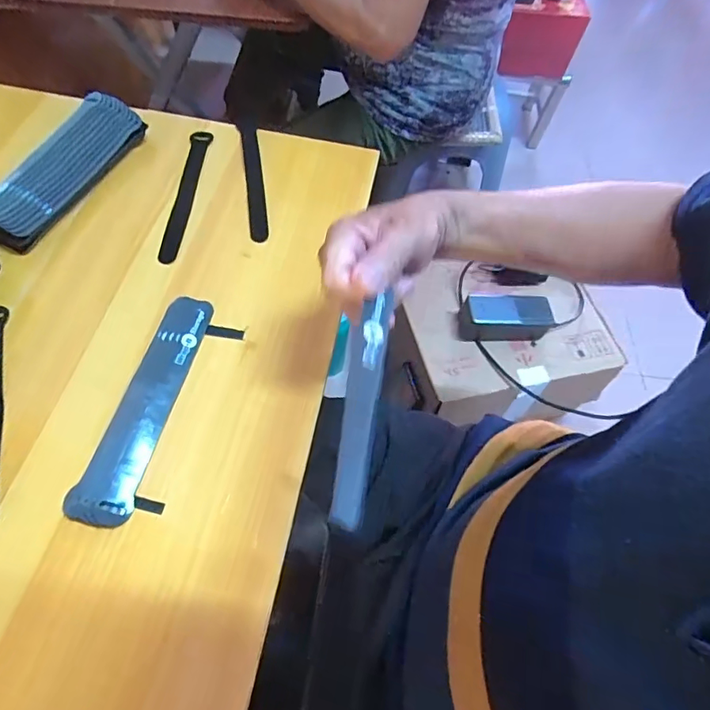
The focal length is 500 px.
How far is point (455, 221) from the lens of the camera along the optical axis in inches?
14.99

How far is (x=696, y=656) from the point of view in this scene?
20.0 cm

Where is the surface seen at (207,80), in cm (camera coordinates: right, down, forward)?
(-44.6, -83.4, 142.3)

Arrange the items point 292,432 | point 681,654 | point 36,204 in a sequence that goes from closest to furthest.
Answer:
1. point 681,654
2. point 292,432
3. point 36,204

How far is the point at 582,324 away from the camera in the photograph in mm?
803

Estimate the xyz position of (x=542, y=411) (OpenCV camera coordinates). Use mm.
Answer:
(292, 86, 798)

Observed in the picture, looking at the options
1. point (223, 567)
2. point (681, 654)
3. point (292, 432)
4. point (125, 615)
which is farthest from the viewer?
point (292, 432)

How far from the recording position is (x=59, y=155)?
0.49 metres

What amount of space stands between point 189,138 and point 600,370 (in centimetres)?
67.0

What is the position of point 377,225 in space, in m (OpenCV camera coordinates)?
(0.016, -0.089, 0.334)

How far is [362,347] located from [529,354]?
1.824 ft

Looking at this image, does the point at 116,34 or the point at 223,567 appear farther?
the point at 116,34

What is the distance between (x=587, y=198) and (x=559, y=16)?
0.92 metres

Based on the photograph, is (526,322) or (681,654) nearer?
(681,654)

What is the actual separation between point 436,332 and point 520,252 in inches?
15.46

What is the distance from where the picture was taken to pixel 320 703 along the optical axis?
38.4cm

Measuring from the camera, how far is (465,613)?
0.33m

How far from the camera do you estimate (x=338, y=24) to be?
601mm

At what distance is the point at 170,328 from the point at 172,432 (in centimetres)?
9.6

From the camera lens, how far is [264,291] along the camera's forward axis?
0.47 metres

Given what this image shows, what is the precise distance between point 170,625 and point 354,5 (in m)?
0.66

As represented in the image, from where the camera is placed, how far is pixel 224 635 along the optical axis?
1.136 feet

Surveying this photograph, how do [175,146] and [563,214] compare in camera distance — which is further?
[175,146]
